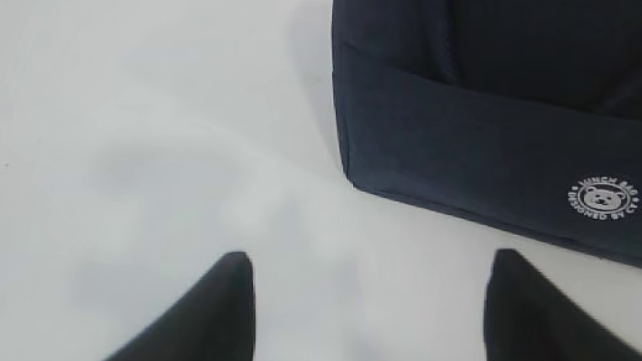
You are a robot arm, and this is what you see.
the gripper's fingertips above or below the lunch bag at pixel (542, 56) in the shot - below
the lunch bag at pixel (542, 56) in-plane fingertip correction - right by 80 mm, up by 7 mm
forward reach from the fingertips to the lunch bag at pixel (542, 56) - 167 mm
